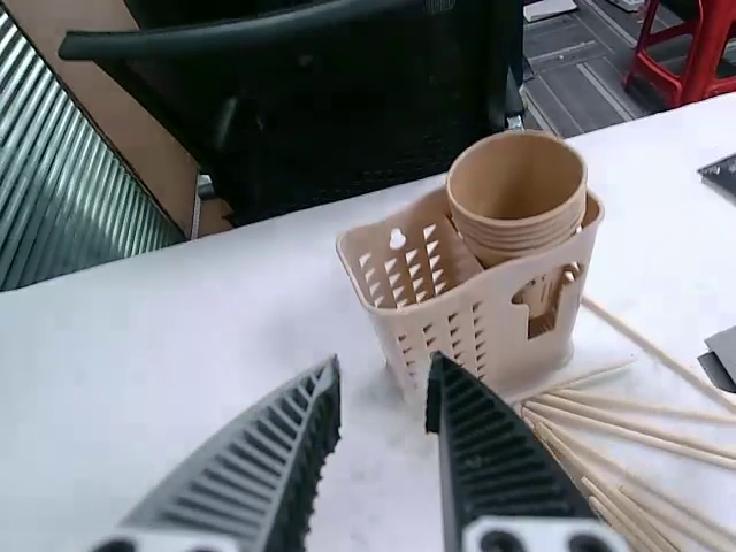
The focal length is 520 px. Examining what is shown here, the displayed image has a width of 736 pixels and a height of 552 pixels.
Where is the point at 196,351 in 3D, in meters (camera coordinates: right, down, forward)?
(-0.162, 0.069, 0.485)

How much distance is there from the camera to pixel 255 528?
0.080 m

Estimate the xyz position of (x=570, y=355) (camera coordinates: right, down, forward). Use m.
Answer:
(0.154, 0.060, 0.398)

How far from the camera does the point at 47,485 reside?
1.430 feet

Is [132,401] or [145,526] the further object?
[132,401]

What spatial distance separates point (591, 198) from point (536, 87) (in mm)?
1494

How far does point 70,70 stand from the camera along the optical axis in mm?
1015

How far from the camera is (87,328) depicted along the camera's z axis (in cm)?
53.6

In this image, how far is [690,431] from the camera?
0.348 meters

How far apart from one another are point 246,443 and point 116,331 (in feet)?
1.590

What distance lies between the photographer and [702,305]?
39.9cm

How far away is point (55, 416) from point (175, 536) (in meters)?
0.488

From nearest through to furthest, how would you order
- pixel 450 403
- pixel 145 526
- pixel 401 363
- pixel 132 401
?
pixel 145 526
pixel 450 403
pixel 401 363
pixel 132 401

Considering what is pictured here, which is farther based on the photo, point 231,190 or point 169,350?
point 231,190

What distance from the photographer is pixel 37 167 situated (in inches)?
34.26

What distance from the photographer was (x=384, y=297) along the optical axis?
0.354m

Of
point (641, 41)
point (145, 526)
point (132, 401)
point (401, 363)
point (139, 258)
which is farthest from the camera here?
point (641, 41)

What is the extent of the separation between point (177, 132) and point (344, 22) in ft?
0.898

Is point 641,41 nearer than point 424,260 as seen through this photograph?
No

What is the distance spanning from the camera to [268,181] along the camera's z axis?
2.445 ft

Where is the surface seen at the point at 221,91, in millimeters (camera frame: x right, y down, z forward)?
(-174, -219, 614)

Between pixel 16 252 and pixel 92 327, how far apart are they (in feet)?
1.168

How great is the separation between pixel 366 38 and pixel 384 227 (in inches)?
13.22
